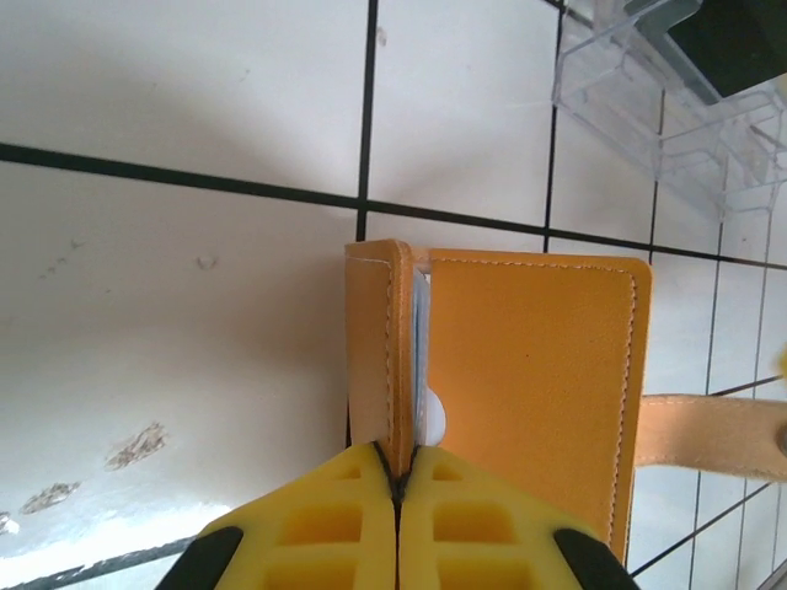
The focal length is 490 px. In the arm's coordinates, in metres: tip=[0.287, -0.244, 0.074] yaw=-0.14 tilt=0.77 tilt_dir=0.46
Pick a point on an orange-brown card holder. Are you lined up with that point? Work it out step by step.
Orange-brown card holder: pixel (529, 381)
Where the gripper would land if it went straight down: (260, 402)
Offset right in the image: about 0.045 m
Offset up in the image: about 0.011 m
Image right, in the arm's axes = (cos(yaw), sin(yaw)) = (cos(-0.14), sin(-0.14)) = (0.990, -0.140)
Image up, in the arm's axes = (-sin(yaw), cos(yaw)) = (0.140, 0.990)
Move = offset right * image right + offset up * image up = 0.045 * (0.990, -0.140) + 0.011 * (0.140, 0.990) = (0.046, 0.005) m
Target = tip + move = (0.287, -0.244) + (0.046, 0.005) = (0.333, -0.239) m
Distance to move = sqrt(0.046^2 + 0.005^2) = 0.046 m
Lined up (within 0.02 m)? 0.046 >= 0.02, so no
